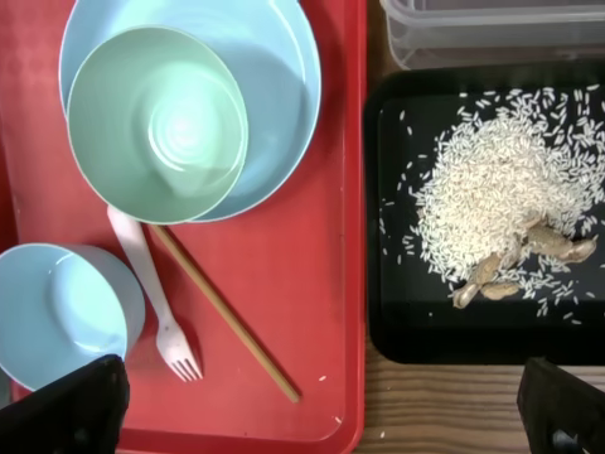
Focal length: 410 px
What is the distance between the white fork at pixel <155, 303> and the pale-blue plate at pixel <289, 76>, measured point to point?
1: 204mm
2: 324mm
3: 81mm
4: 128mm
1
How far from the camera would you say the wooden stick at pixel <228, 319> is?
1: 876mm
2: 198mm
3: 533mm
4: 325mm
4
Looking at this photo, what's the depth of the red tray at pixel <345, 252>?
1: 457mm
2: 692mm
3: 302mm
3
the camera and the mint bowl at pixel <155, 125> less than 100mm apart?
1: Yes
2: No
2
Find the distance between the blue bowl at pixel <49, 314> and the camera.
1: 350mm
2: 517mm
1
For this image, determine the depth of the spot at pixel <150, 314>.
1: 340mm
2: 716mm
1
